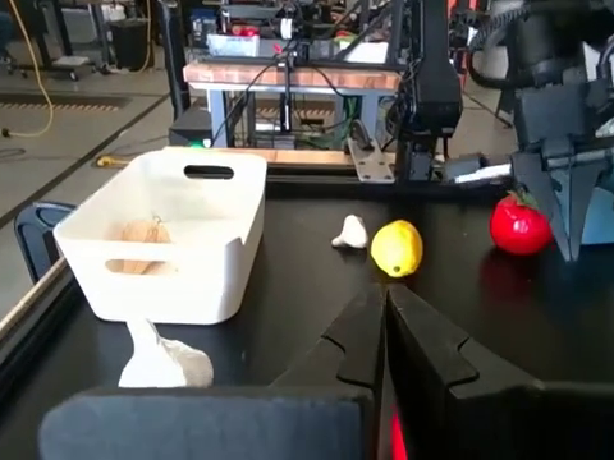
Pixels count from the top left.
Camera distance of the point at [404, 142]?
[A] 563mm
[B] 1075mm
A
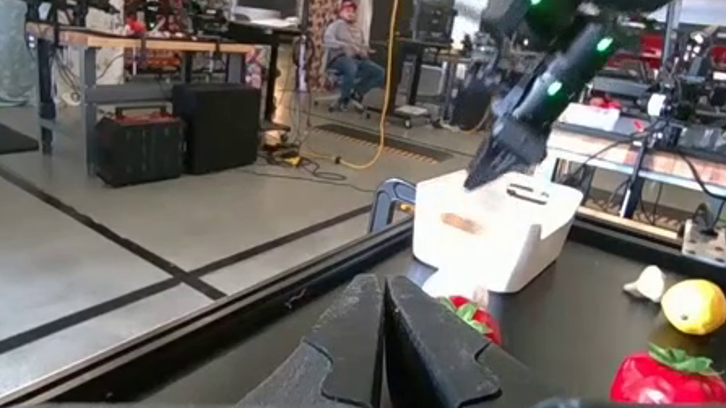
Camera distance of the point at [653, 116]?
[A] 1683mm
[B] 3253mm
A
